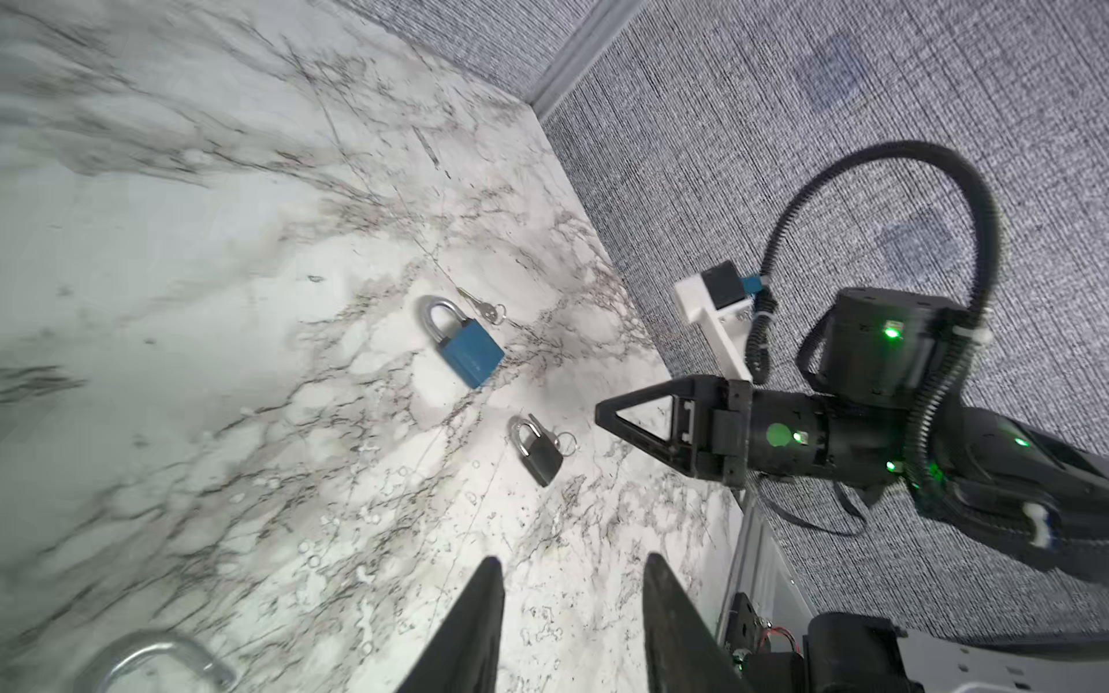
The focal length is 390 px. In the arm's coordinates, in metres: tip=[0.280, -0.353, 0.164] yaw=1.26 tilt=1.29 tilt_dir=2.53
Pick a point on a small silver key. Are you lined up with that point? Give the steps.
Small silver key: at (491, 311)
Spot straight below the gripper: (319, 641)
Error right in the image: about 0.055 m
Error up in the image: about 0.238 m
Image right, in the arm's axes = (cos(yaw), sin(yaw)) = (cos(1.26), sin(1.26)) = (0.306, 0.952)
Image up, in the arm's axes = (-sin(yaw), cos(yaw)) = (-0.952, 0.306)
Move = error right * image right + error up * image up = 0.055 * (0.306, 0.952) + 0.238 * (-0.952, 0.306) = (-0.210, 0.125) m
New position = tip + move = (0.280, -0.353) + (-0.210, 0.125) = (0.070, -0.228) m
Length of the move = sqrt((-0.210)^2 + 0.125^2) = 0.244 m
Lined up (within 0.02 m)? 0.244 >= 0.02, so no
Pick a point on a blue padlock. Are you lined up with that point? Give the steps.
Blue padlock: at (471, 352)
Spot straight below the gripper: (319, 641)
Error right in the image: about 0.036 m
Error up in the image: about 0.172 m
Image right, in the arm's axes = (cos(yaw), sin(yaw)) = (cos(1.26), sin(1.26)) = (0.306, 0.952)
Image up, in the arm's axes = (-sin(yaw), cos(yaw)) = (-0.952, 0.306)
Move = error right * image right + error up * image up = 0.036 * (0.306, 0.952) + 0.172 * (-0.952, 0.306) = (-0.153, 0.087) m
New position = tip + move = (0.280, -0.353) + (-0.153, 0.087) = (0.127, -0.266) m
Length of the move = sqrt((-0.153)^2 + 0.087^2) = 0.176 m
Lined up (within 0.02 m)? 0.176 >= 0.02, so no
